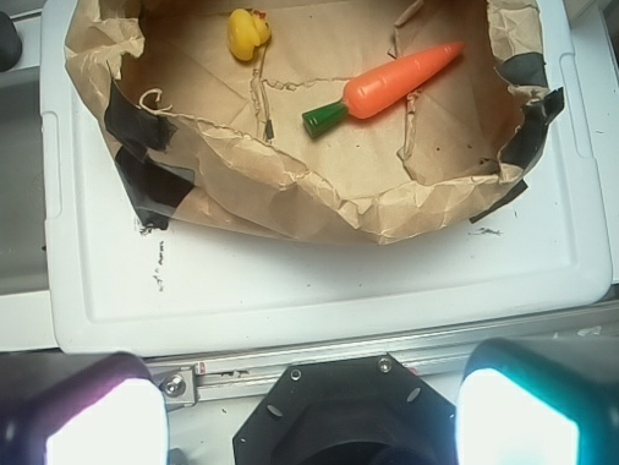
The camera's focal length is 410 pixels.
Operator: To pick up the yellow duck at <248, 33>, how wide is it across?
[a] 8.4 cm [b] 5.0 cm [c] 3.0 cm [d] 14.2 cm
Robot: c
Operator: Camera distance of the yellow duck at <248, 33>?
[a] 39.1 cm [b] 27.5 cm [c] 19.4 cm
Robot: b
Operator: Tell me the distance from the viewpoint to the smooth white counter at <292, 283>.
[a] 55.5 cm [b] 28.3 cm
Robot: b
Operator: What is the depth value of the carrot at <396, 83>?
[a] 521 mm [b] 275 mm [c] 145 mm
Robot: b
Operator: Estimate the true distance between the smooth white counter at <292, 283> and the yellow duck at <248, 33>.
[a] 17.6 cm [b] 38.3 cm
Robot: a
